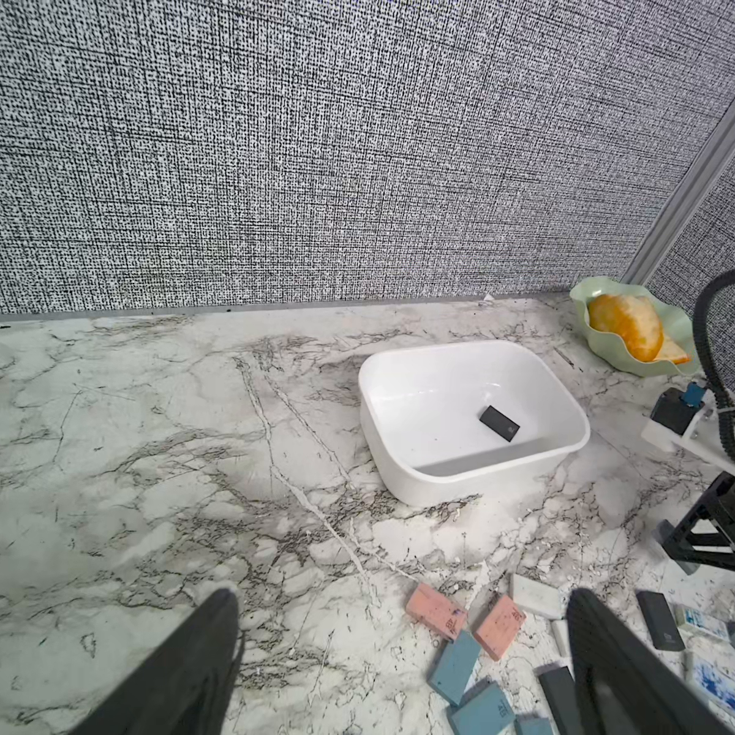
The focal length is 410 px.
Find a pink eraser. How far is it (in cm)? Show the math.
Pixel: (501, 623)
Endpoints: (484, 650), (516, 605)
Apparent size = √((516 − 484)² + (650 − 605)²) = 55 px
Actual size ≈ 4.3 cm
Depth = focal length × actual size ÷ apparent size = 410 × 4.3 ÷ 55 = 32.1 cm
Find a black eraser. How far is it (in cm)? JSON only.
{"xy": [653, 603], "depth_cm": 37.9}
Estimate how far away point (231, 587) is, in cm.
31.5
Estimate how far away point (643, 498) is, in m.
0.474
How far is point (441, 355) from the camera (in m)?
0.485
